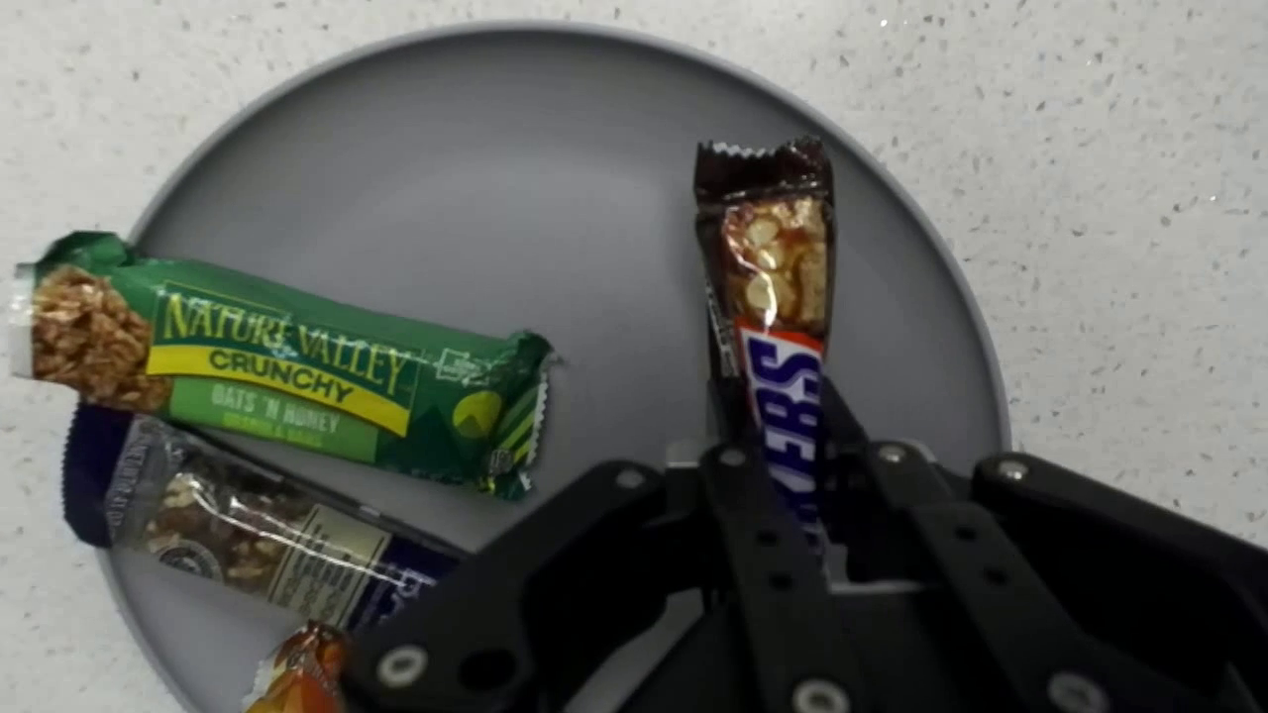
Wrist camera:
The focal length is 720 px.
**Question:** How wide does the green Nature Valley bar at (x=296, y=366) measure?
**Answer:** 4.0 centimetres

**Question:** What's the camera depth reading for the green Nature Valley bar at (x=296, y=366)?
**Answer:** 18.2 centimetres

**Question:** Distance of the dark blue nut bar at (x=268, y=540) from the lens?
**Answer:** 20.4 centimetres

